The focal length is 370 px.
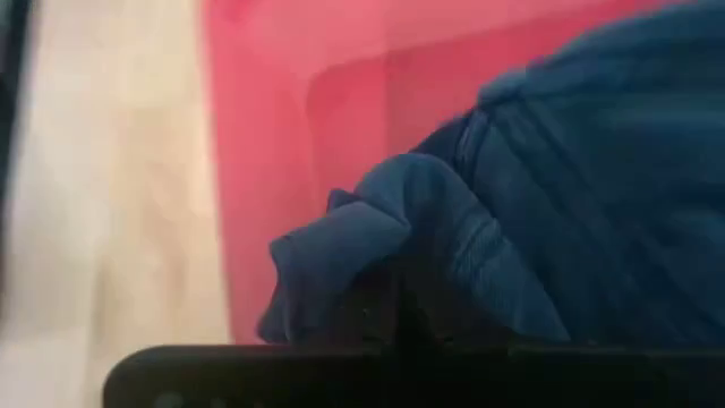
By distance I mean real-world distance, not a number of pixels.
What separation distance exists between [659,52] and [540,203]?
0.065 meters

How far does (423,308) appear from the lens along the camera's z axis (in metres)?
0.070

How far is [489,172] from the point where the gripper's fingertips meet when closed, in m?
0.051

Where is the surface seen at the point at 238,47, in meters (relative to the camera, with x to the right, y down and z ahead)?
(-0.060, -0.079, 0.180)

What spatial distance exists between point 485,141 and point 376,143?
0.160ft

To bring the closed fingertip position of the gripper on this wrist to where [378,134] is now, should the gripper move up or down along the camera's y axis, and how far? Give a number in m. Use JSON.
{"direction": "up", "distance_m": 0.050}

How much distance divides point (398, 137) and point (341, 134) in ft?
0.085

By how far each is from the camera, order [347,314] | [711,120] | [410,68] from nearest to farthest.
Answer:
[347,314] → [711,120] → [410,68]

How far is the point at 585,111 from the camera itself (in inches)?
4.97

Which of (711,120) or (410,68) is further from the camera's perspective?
(410,68)

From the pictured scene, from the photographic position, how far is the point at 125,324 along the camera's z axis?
0.580 ft

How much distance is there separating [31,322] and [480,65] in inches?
9.97

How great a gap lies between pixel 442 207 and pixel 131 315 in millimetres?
159

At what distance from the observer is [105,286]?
0.591 feet

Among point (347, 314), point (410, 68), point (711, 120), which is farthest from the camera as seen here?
point (410, 68)

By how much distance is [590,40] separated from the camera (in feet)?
0.428

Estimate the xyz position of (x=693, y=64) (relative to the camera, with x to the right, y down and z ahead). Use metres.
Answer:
(0.111, -0.047, 0.120)

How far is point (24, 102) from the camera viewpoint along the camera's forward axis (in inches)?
7.75

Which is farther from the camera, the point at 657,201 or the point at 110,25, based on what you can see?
the point at 110,25

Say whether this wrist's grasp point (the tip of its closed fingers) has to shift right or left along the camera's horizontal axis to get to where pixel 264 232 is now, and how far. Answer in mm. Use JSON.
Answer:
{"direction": "left", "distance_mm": 54}

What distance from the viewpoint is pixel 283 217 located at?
0.167 m

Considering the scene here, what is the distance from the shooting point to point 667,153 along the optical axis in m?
0.117

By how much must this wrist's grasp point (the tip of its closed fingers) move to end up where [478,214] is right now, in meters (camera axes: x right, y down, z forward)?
(0.029, -0.016, 0.011)

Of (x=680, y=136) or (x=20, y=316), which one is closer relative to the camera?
(x=680, y=136)

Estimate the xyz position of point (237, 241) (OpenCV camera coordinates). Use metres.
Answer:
(-0.057, 0.017, 0.171)

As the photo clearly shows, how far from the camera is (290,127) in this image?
170mm

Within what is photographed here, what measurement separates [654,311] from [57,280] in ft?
0.845
